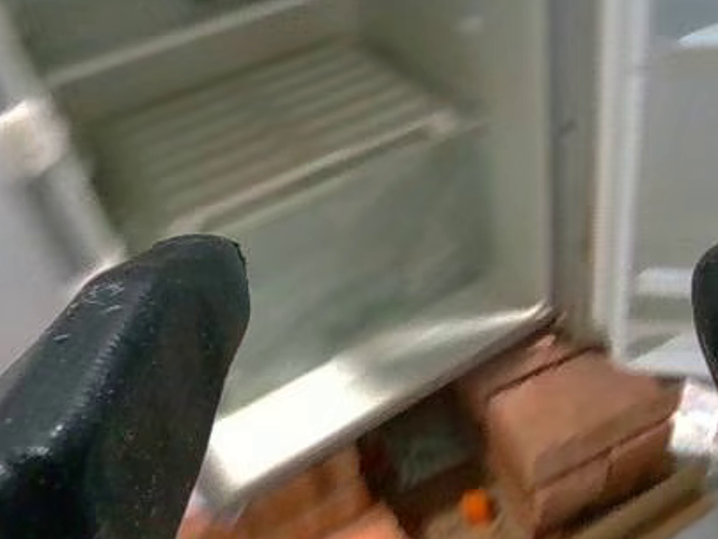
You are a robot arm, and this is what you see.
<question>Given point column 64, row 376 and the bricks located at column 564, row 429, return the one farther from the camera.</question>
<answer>the bricks located at column 564, row 429</answer>
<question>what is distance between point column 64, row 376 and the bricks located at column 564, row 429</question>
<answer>about 789mm</answer>
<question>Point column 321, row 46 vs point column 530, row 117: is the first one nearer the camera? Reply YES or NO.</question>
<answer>NO</answer>
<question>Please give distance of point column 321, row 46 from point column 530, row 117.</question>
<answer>about 320mm</answer>
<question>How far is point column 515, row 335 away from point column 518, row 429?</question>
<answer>about 109mm</answer>
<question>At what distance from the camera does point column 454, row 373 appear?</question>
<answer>about 819mm</answer>
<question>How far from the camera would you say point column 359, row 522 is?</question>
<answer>about 887mm</answer>
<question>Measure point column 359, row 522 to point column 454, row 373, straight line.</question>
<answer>about 224mm</answer>
